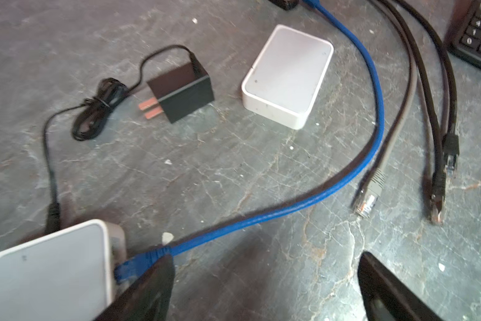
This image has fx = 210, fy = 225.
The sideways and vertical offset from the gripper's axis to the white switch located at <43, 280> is 0.134 m left and 0.038 m down.
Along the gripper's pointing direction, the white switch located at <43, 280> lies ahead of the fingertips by 0.020 m.
